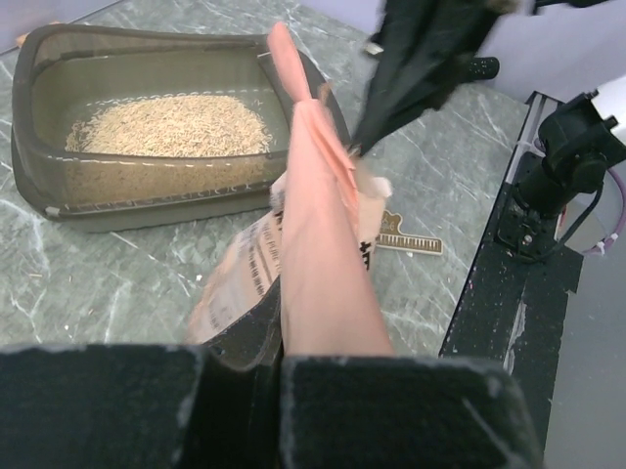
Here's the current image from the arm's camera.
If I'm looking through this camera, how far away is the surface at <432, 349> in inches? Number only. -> 15.6
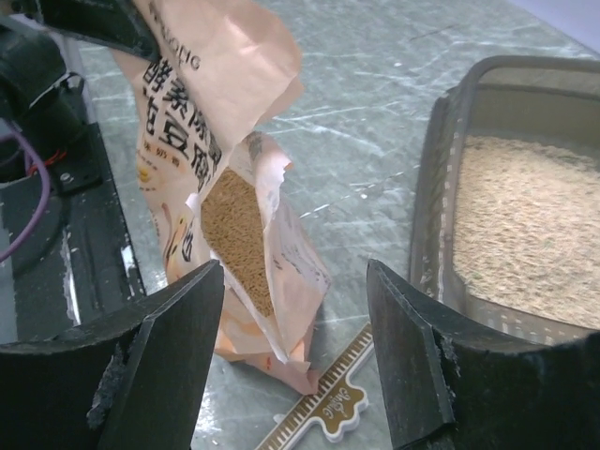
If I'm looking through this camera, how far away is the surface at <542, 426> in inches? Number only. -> 1.7
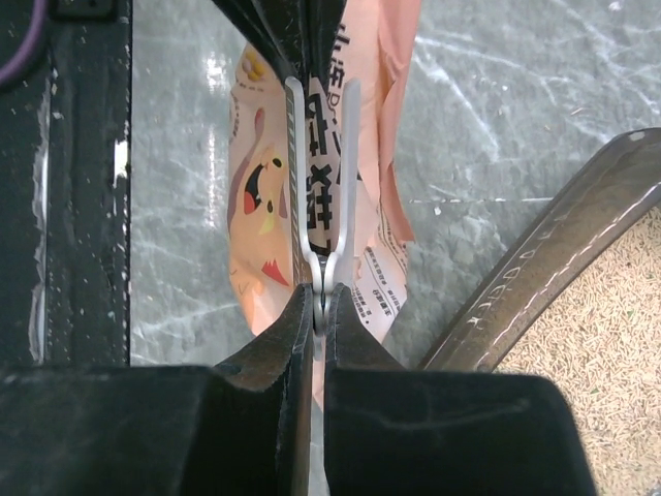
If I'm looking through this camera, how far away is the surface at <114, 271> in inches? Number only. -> 12.7
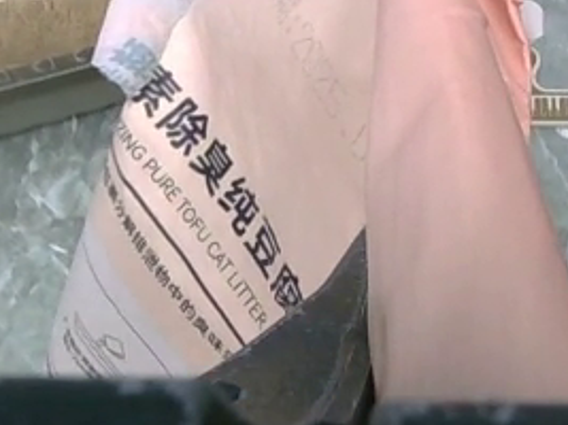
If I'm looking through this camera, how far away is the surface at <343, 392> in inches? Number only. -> 3.1
